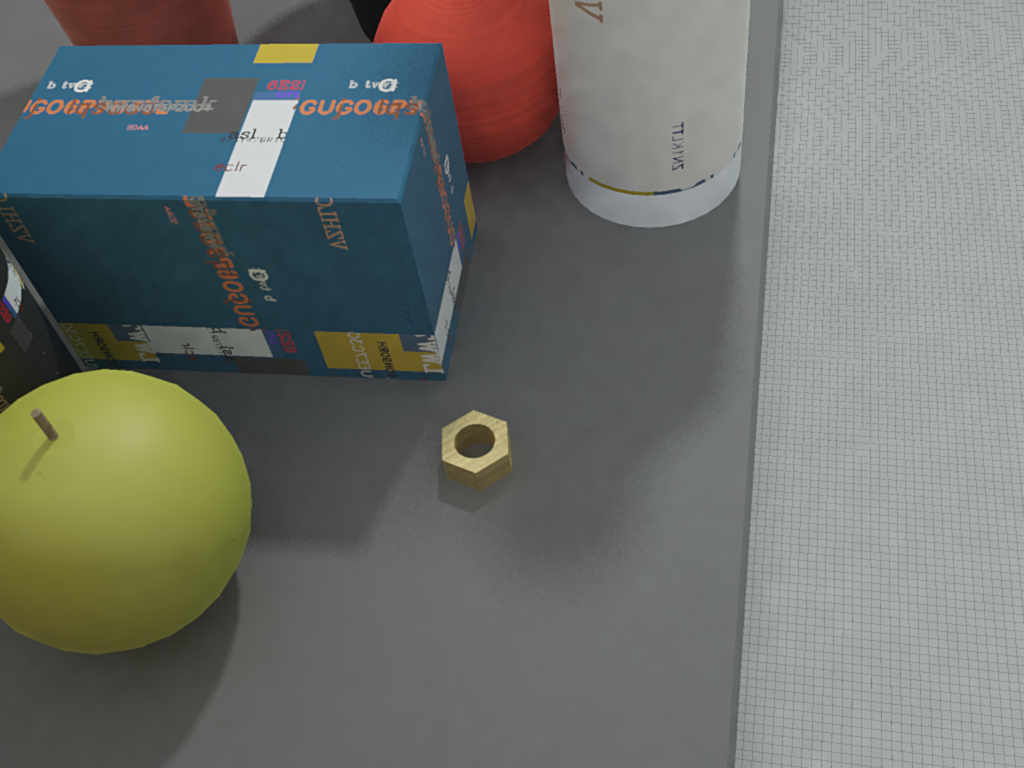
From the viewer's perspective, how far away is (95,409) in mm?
293

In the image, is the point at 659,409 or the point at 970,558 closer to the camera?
the point at 659,409

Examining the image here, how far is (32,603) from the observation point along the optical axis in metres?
0.28

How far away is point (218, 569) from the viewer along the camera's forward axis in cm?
30.3

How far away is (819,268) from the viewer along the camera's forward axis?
1.30 meters

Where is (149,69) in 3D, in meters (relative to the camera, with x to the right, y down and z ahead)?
(-0.109, -0.095, 0.355)

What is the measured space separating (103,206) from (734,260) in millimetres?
197

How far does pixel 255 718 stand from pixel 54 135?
0.17 metres

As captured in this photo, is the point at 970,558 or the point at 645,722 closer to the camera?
the point at 645,722

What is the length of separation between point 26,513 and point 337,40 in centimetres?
27.1

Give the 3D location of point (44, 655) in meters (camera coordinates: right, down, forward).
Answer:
(-0.131, 0.076, 0.330)

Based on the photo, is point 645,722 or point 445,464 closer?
point 645,722

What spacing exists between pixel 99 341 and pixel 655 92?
0.19 metres

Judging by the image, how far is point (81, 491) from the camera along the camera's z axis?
28.0 cm

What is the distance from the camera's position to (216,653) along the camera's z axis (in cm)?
32.4

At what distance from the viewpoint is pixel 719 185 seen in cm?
39.8

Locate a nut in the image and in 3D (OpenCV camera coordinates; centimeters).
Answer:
(468, 436), at (-1.3, 1.6, 35.3)

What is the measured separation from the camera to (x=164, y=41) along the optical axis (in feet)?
1.42
